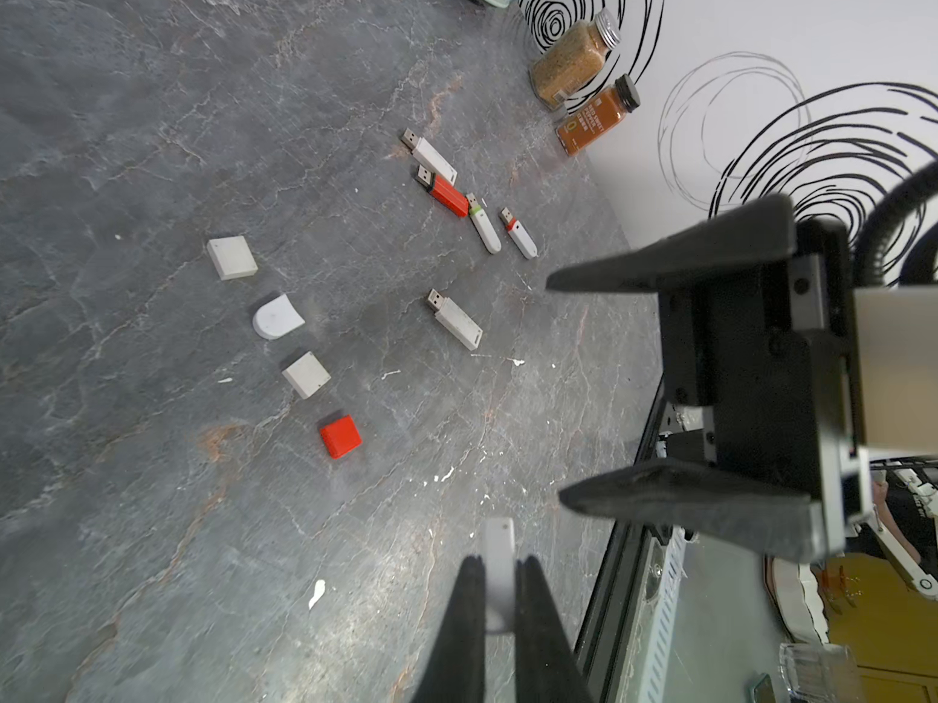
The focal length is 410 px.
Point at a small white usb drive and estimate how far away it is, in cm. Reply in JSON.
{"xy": [498, 533], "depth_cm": 10.0}
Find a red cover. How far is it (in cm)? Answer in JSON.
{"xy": [340, 436], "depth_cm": 21.8}
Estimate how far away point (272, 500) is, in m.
0.193
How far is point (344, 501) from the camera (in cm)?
21.7
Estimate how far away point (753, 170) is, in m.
0.606
